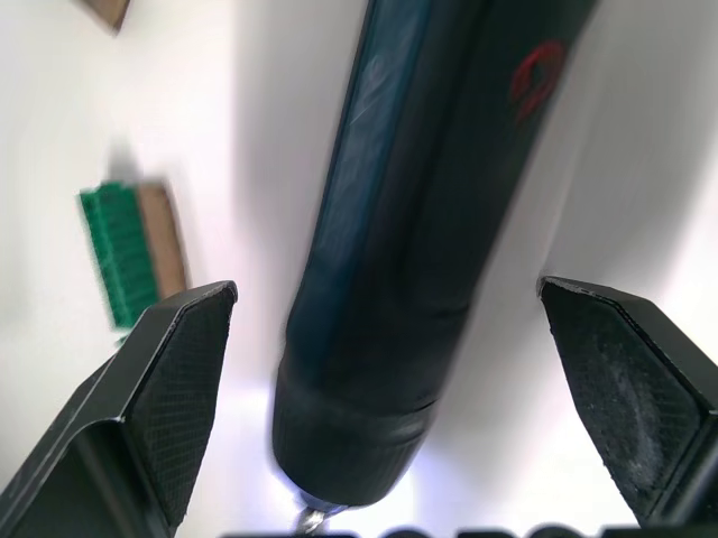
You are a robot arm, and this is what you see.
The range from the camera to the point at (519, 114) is 0.073 m.
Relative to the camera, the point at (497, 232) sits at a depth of 0.087 m.
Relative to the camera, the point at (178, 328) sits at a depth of 0.072 m.
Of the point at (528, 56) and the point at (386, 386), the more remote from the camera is the point at (386, 386).
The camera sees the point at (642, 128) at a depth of 0.088 m.
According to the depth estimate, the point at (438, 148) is 0.071 m from the camera.
